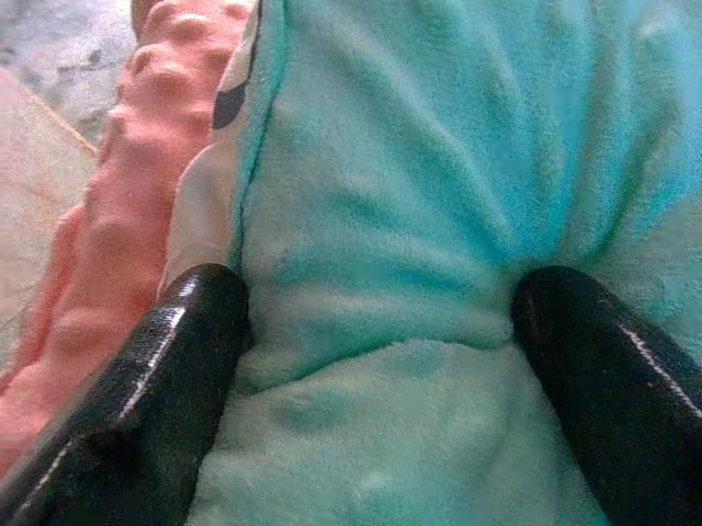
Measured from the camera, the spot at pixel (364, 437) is 68 mm away.
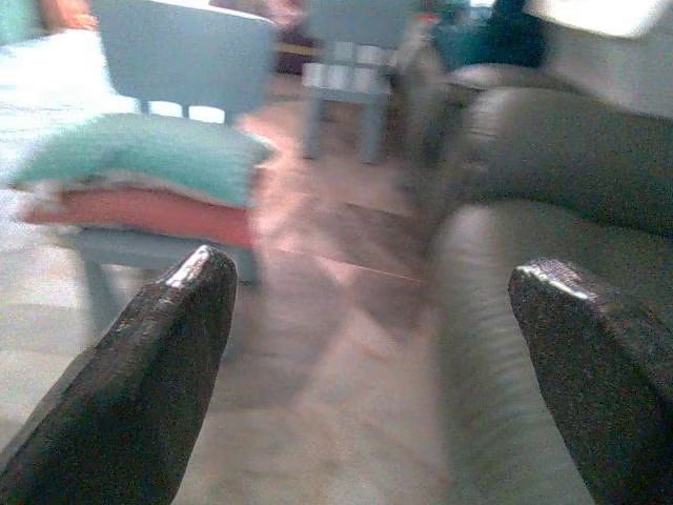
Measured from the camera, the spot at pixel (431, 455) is 877 mm away.
